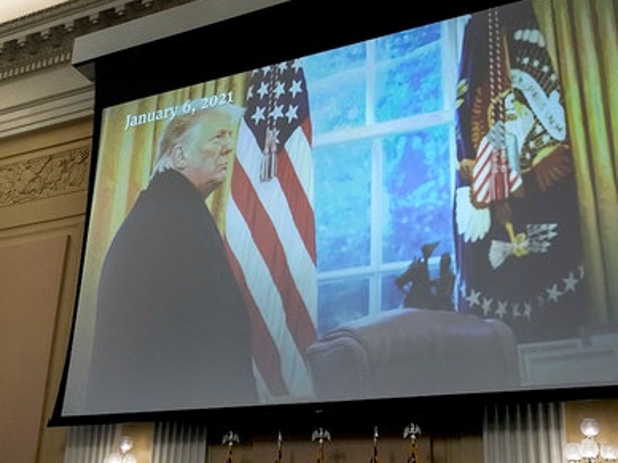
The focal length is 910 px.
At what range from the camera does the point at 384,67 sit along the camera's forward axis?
6365mm

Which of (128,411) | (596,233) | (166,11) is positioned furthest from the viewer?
(166,11)

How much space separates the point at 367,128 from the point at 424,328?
1.54 metres

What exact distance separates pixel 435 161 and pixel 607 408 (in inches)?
71.8

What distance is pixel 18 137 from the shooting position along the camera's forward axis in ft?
27.8

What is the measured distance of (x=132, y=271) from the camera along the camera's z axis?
669 centimetres

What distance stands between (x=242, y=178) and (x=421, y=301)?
1.74 metres

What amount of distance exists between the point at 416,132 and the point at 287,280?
130cm

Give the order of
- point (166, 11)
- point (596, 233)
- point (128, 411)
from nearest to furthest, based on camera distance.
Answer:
point (596, 233) < point (128, 411) < point (166, 11)

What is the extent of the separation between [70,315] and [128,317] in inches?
38.5

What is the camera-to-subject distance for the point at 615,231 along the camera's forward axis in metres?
5.17

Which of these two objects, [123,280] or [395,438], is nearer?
[395,438]

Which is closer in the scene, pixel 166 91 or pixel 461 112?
pixel 461 112

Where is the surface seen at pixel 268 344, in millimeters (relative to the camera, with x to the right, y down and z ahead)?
(-266, 738, 5921)

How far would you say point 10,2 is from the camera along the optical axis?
9.02 metres

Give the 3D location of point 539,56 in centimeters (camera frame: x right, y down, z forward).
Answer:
(144, -110, 581)

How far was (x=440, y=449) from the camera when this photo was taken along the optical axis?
5.44 meters

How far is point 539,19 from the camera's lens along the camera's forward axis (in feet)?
19.4

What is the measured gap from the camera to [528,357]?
5088mm

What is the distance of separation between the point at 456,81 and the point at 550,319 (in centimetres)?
177

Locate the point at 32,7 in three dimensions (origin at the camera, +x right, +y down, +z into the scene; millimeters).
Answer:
(-2777, -2259, 9009)

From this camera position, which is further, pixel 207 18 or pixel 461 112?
pixel 207 18

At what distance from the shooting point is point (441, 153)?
5880mm
